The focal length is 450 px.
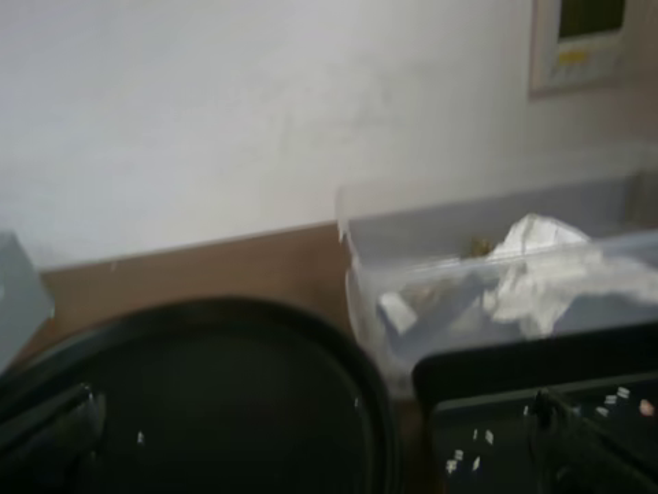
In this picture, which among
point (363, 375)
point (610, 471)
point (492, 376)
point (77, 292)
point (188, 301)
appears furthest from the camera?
point (77, 292)

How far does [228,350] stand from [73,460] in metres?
0.33

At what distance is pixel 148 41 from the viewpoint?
0.51 metres

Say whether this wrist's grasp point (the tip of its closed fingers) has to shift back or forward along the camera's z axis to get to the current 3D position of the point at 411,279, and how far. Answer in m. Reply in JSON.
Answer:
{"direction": "forward", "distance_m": 0.193}

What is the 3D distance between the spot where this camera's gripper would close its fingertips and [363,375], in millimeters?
253

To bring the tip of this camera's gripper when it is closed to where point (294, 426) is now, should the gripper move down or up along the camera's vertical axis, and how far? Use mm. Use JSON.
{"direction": "down", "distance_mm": 93}

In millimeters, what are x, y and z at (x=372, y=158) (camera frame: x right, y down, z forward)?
(58, -119, 604)

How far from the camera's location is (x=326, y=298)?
46.7 cm

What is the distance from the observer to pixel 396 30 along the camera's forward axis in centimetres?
53.6

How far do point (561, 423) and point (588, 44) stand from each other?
0.62 meters

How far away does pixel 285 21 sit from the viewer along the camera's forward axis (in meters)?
0.52

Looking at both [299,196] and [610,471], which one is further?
[299,196]

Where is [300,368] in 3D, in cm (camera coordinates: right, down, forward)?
(-2.4, 10.1, 36.9)

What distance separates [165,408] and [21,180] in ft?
1.36

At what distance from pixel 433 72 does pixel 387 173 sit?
0.461ft

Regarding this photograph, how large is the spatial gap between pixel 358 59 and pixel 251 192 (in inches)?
8.66

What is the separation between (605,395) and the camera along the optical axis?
1.011 feet

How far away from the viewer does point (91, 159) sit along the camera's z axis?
22.32 inches

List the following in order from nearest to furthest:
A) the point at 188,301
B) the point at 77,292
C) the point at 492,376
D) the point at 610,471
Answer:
the point at 610,471 < the point at 492,376 < the point at 188,301 < the point at 77,292

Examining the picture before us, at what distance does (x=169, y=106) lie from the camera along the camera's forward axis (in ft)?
1.80

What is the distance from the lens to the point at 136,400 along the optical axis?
0.36 meters

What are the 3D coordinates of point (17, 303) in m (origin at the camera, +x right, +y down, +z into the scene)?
(-0.335, 0.061, 0.463)

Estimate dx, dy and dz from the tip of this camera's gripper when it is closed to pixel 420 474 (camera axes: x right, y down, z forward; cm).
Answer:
(5.9, 10.5, 18.0)

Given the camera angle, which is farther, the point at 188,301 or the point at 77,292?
the point at 77,292

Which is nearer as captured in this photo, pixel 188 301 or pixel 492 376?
pixel 492 376

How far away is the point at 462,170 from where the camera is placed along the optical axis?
0.62m

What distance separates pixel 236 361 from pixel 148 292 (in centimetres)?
20.2
